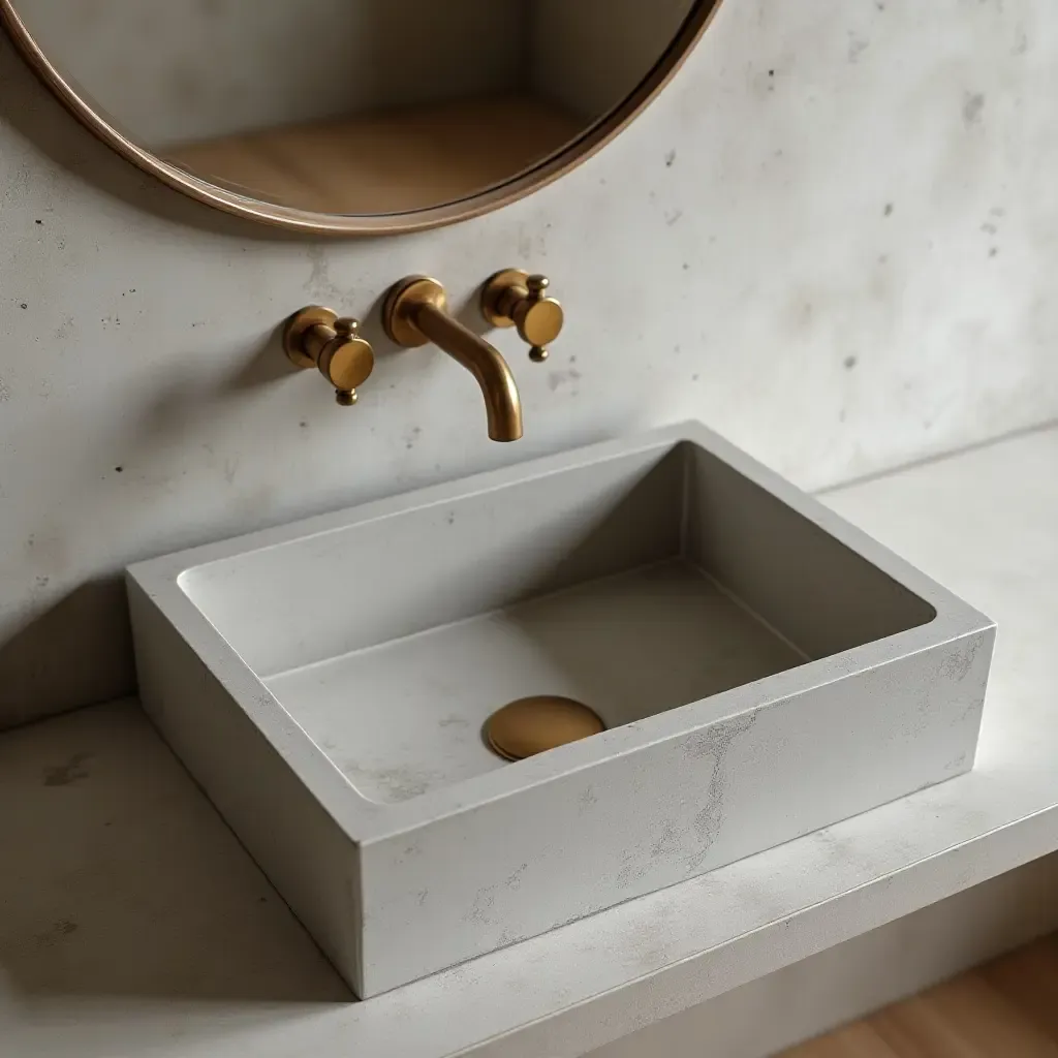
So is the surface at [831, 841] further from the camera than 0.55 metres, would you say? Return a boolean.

True

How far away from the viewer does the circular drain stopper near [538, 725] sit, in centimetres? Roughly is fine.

~129 centimetres.

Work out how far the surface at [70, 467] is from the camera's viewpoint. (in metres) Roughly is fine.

~1.26 metres.

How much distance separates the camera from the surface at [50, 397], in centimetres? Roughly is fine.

~123 centimetres.

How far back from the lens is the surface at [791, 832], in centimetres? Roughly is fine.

~122 centimetres.

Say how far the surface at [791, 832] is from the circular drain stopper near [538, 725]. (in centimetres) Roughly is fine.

~16 centimetres.

